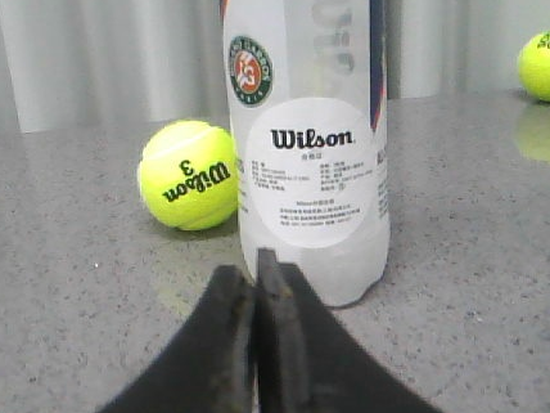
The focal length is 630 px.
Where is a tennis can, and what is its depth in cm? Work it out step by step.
Pixel: (310, 100)
Opposite edges: (227, 95), (386, 92)
Apparent size = sqrt((386 - 227)^2 + (95 - 92)^2) = 159 px
Real size ≈ 7.1 cm
Distance from the camera = focal length * real size / apparent size = 630 * 7.1 / 159 = 28.1 cm
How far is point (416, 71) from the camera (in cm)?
66.1
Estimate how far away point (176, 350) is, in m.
0.09
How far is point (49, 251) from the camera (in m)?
0.38
